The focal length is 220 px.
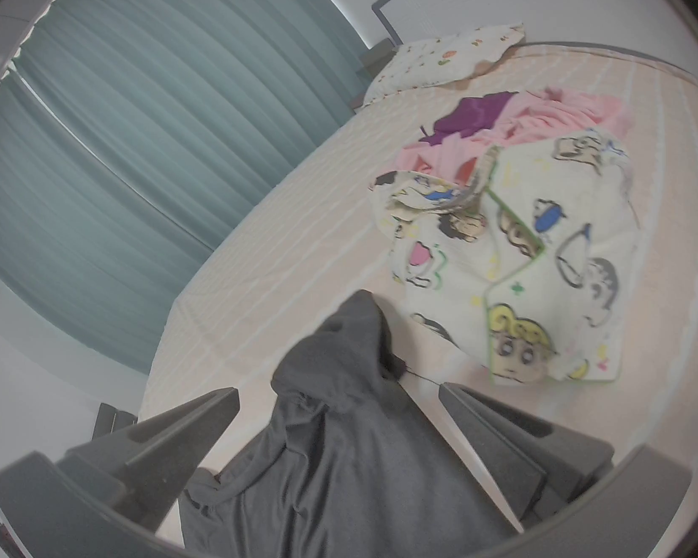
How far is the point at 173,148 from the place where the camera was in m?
0.937

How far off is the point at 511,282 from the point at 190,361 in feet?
2.146

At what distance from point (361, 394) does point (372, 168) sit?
0.453 m

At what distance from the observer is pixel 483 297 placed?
0.396 feet

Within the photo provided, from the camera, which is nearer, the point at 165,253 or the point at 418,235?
the point at 418,235

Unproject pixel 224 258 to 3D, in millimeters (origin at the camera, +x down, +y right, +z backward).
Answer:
(-87, -514, -819)

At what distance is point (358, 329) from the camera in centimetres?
17.5

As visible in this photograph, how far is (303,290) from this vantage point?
13.65 inches

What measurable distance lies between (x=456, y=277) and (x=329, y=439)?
17.7 centimetres

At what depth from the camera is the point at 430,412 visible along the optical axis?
0.509ft

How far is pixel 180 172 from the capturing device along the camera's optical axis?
3.359 feet

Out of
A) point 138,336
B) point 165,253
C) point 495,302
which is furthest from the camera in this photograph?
point 138,336

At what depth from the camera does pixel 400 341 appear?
0.207m

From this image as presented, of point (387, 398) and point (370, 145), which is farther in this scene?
point (370, 145)

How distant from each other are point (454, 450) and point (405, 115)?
29.56 inches

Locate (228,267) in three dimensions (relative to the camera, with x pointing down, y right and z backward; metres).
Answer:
(-0.040, -0.417, -0.693)

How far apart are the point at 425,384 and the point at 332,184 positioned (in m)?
0.518

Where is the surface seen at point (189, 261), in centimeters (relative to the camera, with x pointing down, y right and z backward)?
(-12.9, -113.0, -131.8)

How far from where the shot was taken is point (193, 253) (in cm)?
130.7

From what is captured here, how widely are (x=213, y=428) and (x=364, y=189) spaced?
0.441 m

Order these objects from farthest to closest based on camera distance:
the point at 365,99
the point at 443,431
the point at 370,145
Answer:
the point at 365,99, the point at 370,145, the point at 443,431

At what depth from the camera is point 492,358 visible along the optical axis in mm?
108
